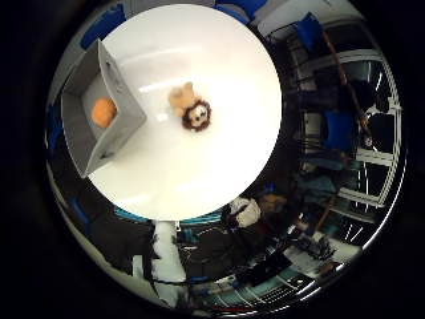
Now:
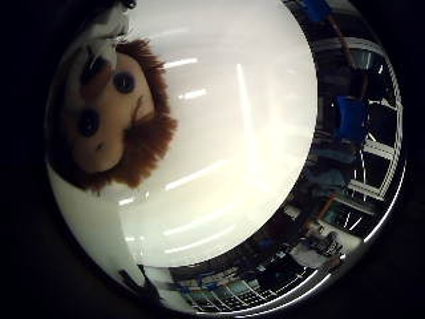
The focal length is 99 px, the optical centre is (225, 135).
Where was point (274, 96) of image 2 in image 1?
[243, 117]
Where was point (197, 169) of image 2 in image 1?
[215, 138]
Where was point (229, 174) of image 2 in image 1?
[225, 142]
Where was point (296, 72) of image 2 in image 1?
[259, 105]
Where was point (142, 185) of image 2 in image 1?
[198, 141]
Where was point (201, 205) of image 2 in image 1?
[214, 153]
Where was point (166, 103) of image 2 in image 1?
[210, 119]
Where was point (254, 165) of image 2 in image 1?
[235, 142]
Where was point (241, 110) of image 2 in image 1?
[230, 122]
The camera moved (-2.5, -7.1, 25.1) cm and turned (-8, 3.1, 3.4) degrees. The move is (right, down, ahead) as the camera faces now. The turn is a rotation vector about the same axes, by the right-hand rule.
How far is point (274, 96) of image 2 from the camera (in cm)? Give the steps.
Same point in image 1: (243, 117)
Lens distortion: too large to triangulate
Depth by eye ≈ 12.9 cm
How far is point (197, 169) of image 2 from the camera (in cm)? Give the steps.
Same point in image 1: (215, 138)
Lens distortion: small
With the camera's turn undone = (215, 138) rotated by (8, -3.1, -3.4) degrees = (209, 125)
Shift in y = 125 - 169 = -44 px
Pixels from centre = 125 - 135 = -10 px
Depth = (focal length * move down - pixels from centre * move ahead) / shift = (99 * (-7.1) - (-10) * 25.1) / (-44) = (-702.9 - (-251)) / (-44) = -451.9 / (-44) = 10.3 cm
